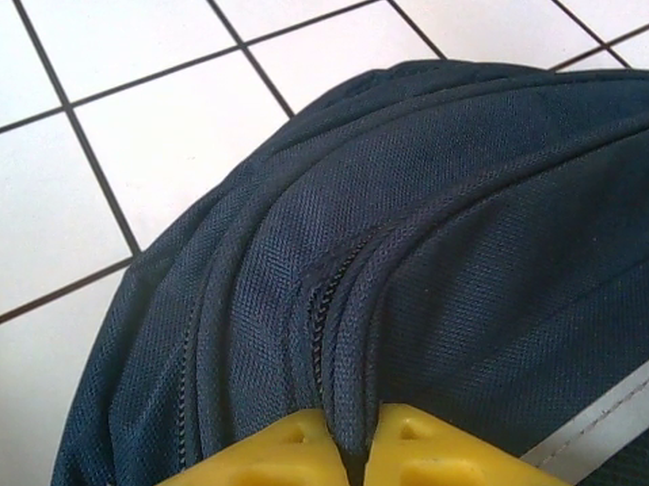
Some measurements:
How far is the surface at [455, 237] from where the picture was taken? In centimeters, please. roughly 10.1 centimeters
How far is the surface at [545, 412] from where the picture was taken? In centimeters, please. roughly 9.9 centimeters
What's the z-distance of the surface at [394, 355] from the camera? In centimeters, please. roughly 9.6 centimeters
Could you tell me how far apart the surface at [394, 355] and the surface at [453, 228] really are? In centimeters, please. roughly 2.6 centimeters
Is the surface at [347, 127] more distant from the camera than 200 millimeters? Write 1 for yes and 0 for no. 0
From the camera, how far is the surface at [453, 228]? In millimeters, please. roughly 101 millimeters
